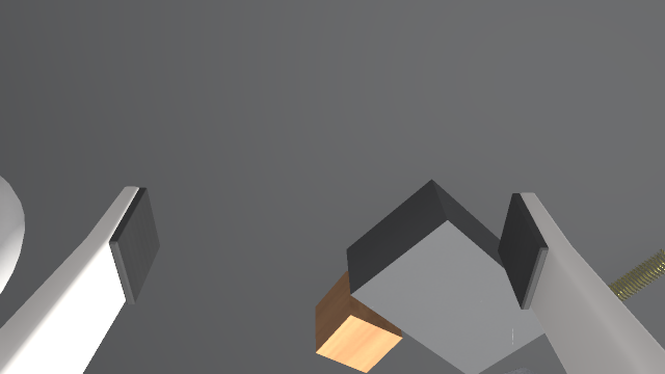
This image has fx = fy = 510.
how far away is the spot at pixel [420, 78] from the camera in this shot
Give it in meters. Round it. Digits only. 0.15
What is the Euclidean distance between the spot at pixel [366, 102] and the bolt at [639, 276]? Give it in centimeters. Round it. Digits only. 12
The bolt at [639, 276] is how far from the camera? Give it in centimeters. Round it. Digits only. 18
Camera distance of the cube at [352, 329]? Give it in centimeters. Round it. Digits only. 17
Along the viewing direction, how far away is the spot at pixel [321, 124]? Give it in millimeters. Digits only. 156
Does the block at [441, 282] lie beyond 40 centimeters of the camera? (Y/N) N
